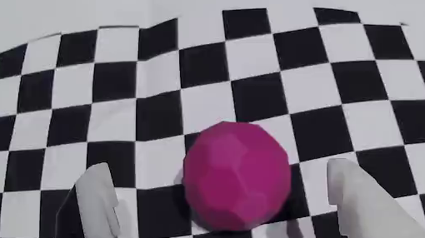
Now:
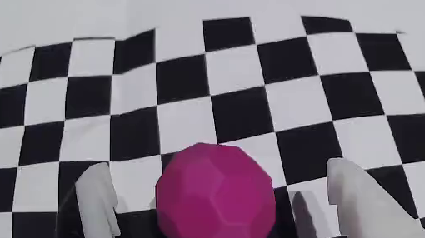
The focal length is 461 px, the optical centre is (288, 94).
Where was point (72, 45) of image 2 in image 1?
[98, 32]
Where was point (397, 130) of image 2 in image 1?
[400, 114]
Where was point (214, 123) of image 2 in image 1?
[234, 106]
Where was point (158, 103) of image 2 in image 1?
[182, 87]
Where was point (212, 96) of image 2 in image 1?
[232, 81]
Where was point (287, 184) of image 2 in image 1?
[300, 161]
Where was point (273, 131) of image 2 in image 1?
[288, 113]
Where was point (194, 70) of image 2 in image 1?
[215, 57]
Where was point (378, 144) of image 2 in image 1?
[383, 126]
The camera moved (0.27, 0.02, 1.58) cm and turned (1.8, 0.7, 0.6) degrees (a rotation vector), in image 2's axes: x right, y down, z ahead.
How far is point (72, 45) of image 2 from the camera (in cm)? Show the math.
Match in image 1: (98, 32)
Lens distortion: too large to triangulate
Estimated depth ≈ 17.9 cm
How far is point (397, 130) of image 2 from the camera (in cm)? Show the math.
Match in image 1: (400, 114)
Lens distortion: small
Corrected for the turn = (400, 114) rotated by (-1.8, -0.7, -0.6) degrees = (395, 127)
Disparity in y = 127 - 130 = -3 px, too small to triangulate
Estimated depth ≈ 15.8 cm
